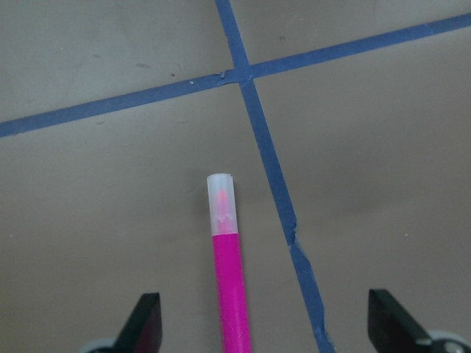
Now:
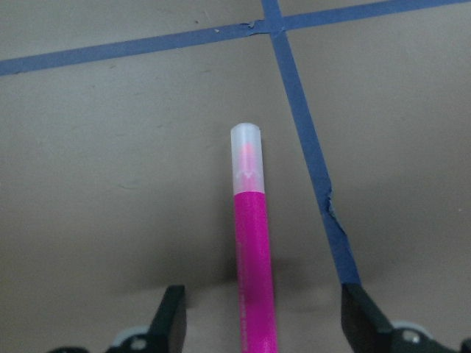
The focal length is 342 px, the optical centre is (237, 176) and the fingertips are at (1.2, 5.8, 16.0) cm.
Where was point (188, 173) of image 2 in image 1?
[171, 217]
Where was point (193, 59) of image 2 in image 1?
[172, 111]
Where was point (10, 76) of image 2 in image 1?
[10, 136]
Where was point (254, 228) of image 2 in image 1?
[229, 265]
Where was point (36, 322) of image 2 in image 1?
out of view
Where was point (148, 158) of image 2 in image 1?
[136, 205]
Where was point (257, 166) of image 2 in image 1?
[231, 210]
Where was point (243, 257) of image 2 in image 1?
[222, 291]
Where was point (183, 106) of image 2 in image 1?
[165, 156]
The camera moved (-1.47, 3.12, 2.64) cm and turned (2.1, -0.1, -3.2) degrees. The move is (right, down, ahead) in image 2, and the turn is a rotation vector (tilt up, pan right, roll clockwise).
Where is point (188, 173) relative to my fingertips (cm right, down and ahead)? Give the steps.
Same point in image 1: (171, 217)
Lens distortion: small
Corrected for the turn = (171, 217) rotated by (-2.1, 0.1, 3.2) degrees = (169, 226)
Shift in y = 226 - 173 = 53 px
Pixels from centre = 226 - 176 = 50 px
Depth = (focal length · move down - pixels from centre · move ahead) / shift = (342 · 3.12 - 50 · 2.64) / 53 = (1067.04 - 132) / 53 = 935.04 / 53 = 17.6 cm
Right of the camera = (x - centre x) · depth / focal length = (188 - 237) · 17.6 / 342 = -2.5 cm
Down from the camera = (y - centre y) · depth / focal length = (173 - 176) · 17.6 / 342 = -0.2 cm
Offset = (right, down, depth) - fingertips = (-2.5, -0.2, 17.6) - (1.2, 5.8, 16.0) = (-3.7, -6.0, 1.6) cm
Would the fingertips close on that exact spot? no
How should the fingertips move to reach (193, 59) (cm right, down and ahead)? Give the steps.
Same point in image 1: (172, 111)
Lens distortion: small
Corrected for the turn = (172, 111) rotated by (-2.1, 0.1, 3.2) degrees = (176, 120)
Shift in y = 120 - 59 = 61 px
Pixels from centre = 120 - 176 = -56 px
Depth = (focal length · move down - pixels from centre · move ahead) / shift = (342 · 3.12 - (-56) · 2.64) / 61 = (1067.04 - (-147.84)) / 61 = 1214.88 / 61 = 19.9 cm
Right of the camera = (x - centre x) · depth / focal length = (193 - 237) · 19.9 / 342 = -2.6 cm
Down from the camera = (y - centre y) · depth / focal length = (59 - 176) · 19.9 / 342 = -6.8 cm
Offset = (right, down, depth) - fingertips = (-2.6, -6.8, 19.9) - (1.2, 5.8, 16.0) = (-3.8, -12.6, 3.9) cm
Would the fingertips close on that exact spot? no
